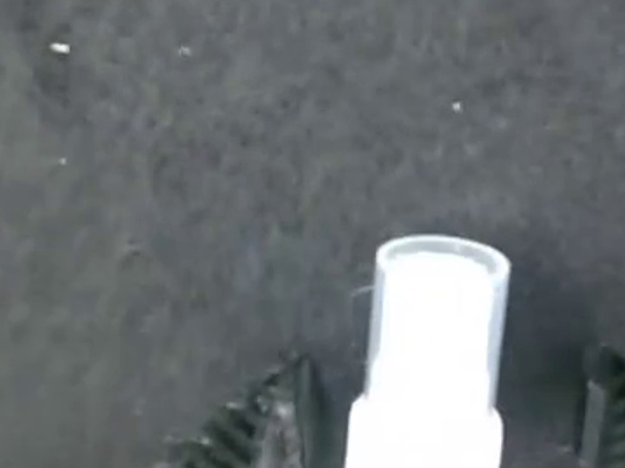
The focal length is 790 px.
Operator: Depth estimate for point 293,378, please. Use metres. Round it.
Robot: That's 0.12 m.
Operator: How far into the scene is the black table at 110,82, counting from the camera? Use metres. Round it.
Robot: The depth is 0.11 m.
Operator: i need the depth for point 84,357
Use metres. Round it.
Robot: Estimated at 0.12 m.
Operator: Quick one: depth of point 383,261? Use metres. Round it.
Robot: Around 0.12 m.
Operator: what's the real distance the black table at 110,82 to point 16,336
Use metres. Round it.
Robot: Close to 0.04 m.
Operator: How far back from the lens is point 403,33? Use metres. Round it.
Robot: It's 0.11 m away.
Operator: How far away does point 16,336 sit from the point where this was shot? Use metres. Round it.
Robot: Point 16,336 sits about 0.12 m away.
